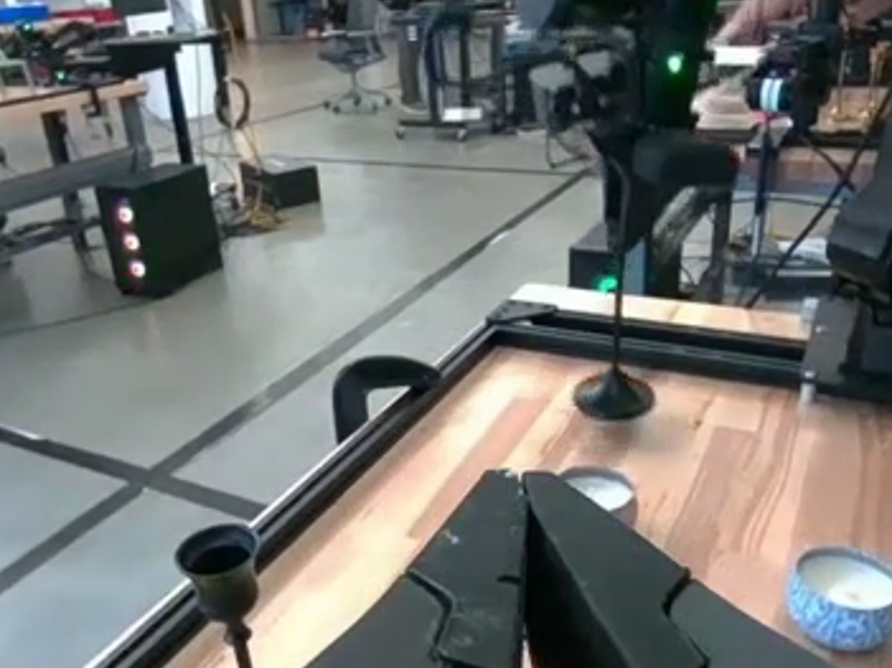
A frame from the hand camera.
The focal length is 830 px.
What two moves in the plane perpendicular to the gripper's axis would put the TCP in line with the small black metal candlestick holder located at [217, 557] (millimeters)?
103 mm to the left and 122 mm down

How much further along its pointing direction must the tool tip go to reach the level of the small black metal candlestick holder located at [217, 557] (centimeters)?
18.7 cm

